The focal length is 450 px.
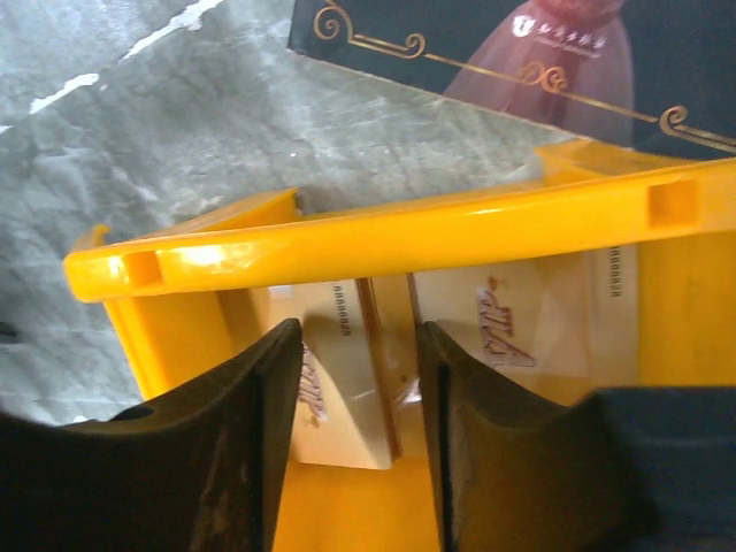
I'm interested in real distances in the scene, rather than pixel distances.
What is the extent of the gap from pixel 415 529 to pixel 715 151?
0.137 m

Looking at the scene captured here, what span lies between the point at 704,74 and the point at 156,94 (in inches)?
6.35

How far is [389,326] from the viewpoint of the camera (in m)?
0.153

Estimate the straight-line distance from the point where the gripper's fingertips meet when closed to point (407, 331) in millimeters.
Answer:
14

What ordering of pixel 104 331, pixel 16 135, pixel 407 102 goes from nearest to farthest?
pixel 407 102 < pixel 16 135 < pixel 104 331

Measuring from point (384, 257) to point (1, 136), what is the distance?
0.167 meters

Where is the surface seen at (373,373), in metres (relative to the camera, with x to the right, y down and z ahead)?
(-0.001, 0.034, 0.153)

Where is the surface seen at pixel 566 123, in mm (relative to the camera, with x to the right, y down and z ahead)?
(53, -41, 124)

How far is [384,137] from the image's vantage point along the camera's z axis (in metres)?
0.144

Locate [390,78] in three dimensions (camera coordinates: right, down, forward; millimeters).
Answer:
(4, -55, 129)

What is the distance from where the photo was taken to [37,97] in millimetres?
155

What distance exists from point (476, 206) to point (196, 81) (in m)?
0.117

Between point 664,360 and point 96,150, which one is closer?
point 664,360

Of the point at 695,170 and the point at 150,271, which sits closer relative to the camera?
the point at 695,170

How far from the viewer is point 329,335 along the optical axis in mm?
151

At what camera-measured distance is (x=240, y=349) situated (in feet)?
0.538

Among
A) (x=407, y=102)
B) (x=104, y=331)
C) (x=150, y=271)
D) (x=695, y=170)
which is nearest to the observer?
(x=695, y=170)

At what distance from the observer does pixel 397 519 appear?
0.142 meters

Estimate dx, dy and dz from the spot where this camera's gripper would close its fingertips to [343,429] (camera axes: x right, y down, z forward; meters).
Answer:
(-0.009, 0.040, 0.013)

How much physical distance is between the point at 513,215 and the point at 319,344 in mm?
98

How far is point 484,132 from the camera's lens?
0.140m

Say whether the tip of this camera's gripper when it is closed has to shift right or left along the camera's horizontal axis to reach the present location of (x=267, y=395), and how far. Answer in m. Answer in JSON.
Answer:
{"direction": "left", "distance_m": 0.019}

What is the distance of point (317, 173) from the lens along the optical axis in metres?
0.151

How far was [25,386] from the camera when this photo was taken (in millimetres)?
200

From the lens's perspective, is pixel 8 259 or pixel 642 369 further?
pixel 8 259

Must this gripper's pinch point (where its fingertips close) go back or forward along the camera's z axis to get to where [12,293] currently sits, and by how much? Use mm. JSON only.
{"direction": "forward", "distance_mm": 35}
